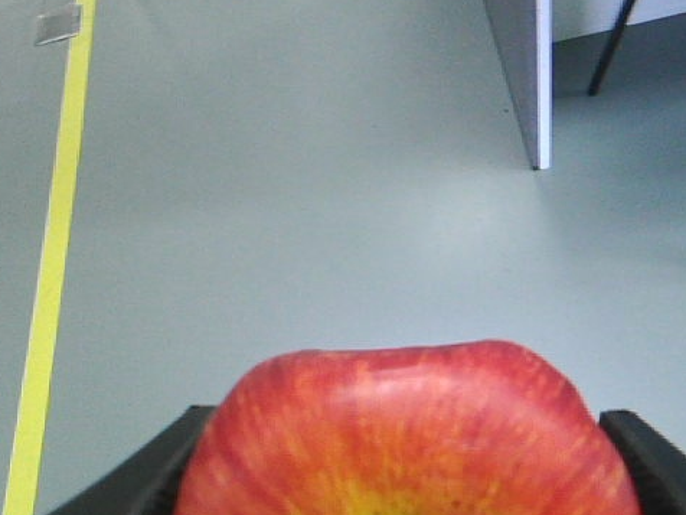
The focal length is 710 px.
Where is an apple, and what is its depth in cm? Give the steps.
Pixel: (408, 498)
Edge pixels: (179, 495), (634, 495)
Size in the image = 634 - 179 = 455 px
Actual size ≈ 6.4 cm
Depth = focal length * actual size / size in the image = 710 * 6.4 / 455 = 10.0 cm
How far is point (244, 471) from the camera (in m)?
0.10
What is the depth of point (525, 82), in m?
1.30
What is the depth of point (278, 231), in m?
1.44
